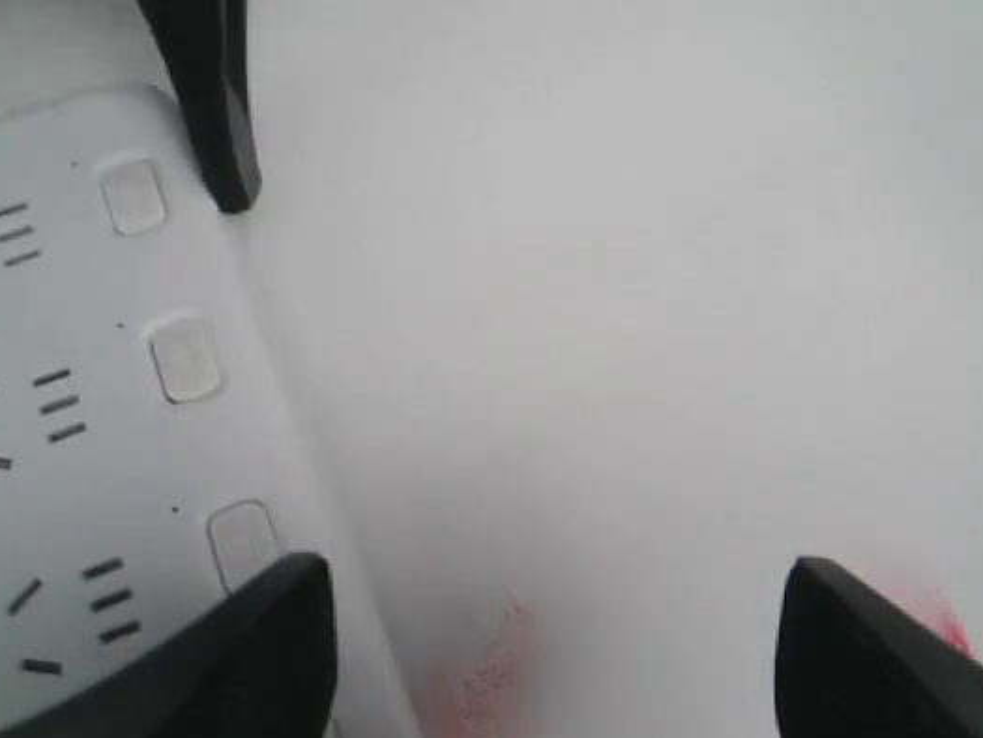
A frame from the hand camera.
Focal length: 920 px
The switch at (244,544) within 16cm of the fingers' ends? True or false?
True.

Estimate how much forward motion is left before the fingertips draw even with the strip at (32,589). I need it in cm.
5.1cm ahead.

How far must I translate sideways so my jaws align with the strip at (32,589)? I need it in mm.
Best guess: 96mm left.

